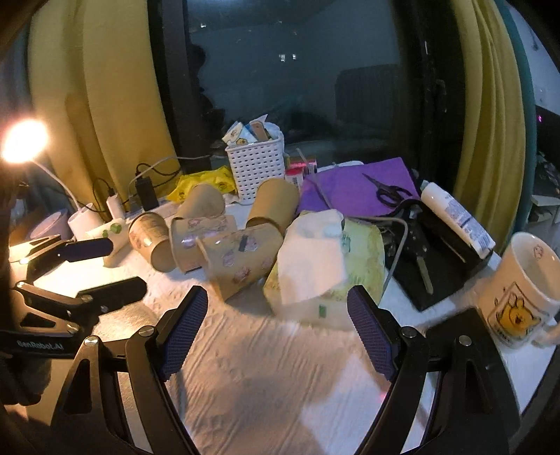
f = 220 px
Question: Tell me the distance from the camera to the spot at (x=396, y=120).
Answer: 69.4cm.

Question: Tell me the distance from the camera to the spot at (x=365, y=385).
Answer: 12.5cm.

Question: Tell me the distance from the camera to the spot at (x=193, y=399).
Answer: 12.9cm.

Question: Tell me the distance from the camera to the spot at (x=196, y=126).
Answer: 43.8cm.

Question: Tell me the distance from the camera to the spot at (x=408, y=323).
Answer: 15.9cm.

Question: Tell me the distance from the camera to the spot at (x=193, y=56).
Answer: 34.7cm.

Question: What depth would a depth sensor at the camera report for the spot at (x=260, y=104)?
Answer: 49.1cm.

